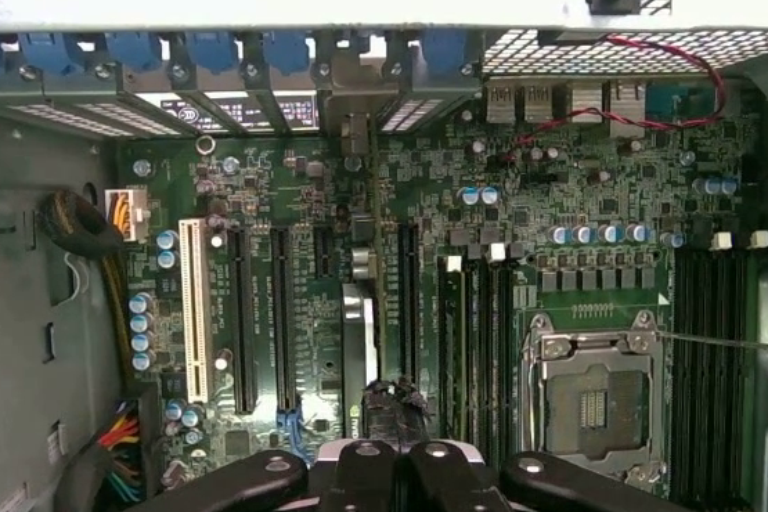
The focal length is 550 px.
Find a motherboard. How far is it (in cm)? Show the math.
Location: (479, 264)
Opposite edges: (128, 285), (674, 293)
Apparent size = √((674 - 128)² + (293 - 285)²) = 546 px
Actual size ≈ 27.4 cm
Distance from the camera = focal length · actual size / apparent size = 550 · 27.4 / 546 = 27.6 cm
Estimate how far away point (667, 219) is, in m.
0.277
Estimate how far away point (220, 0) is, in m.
0.111
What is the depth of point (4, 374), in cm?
17.5
